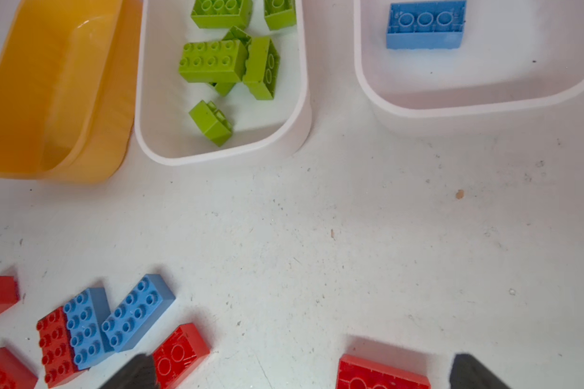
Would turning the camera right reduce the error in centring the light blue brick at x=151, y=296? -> no
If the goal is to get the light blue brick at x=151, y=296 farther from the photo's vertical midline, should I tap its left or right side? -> right
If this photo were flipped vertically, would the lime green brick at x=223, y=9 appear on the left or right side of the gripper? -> left
